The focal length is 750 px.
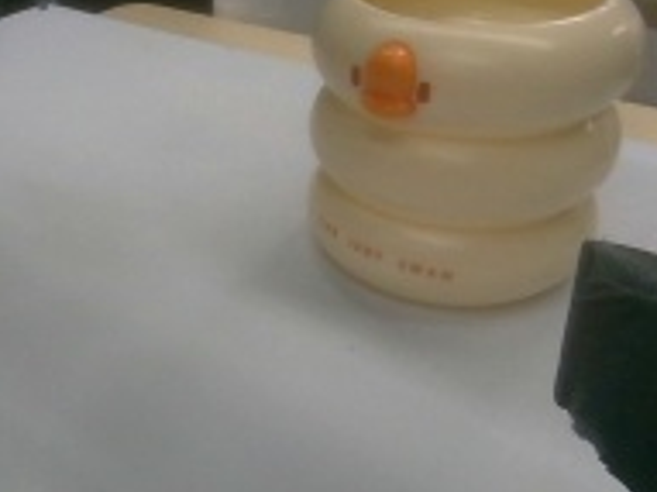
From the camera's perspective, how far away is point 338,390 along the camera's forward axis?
0.787 ft

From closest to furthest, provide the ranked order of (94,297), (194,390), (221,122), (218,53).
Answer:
(194,390) → (94,297) → (221,122) → (218,53)

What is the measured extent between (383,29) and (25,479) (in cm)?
16.8

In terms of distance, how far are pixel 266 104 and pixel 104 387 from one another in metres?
0.223

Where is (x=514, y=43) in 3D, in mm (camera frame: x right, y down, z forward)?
(51, -58, 224)

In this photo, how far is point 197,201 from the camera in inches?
12.96

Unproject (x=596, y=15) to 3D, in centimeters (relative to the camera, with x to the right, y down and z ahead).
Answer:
(7.7, -6.8, 23.7)

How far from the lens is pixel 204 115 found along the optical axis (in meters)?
0.400

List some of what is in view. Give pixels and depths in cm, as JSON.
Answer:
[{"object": "cream cup", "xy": [476, 125], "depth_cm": 23.2}]

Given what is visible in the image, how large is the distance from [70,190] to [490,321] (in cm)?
18.7

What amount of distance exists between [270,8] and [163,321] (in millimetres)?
1636

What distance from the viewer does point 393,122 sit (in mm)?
235

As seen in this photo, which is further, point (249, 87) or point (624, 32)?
point (249, 87)

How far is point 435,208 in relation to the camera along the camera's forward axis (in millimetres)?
249

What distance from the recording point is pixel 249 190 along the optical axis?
0.337 meters

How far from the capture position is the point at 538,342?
265 mm

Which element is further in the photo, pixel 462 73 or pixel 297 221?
pixel 297 221

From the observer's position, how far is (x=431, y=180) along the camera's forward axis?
244mm
